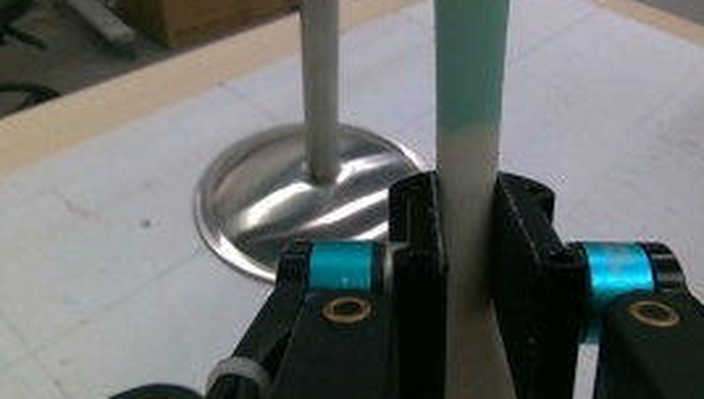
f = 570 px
Could you estimate how far the point at (206, 200) is from the camera?
[1] 703 mm
[2] 167 mm
[3] 81 mm
[4] 343 mm
Answer:
4
Please report the distance between the lens and the point at (82, 145).
[1] 384 mm
[2] 780 mm
Answer:
1
How far away does the point at (345, 90) sit from the point where this was shot?
[1] 173 mm
[2] 448 mm
[3] 278 mm
[4] 108 mm
Answer:
2
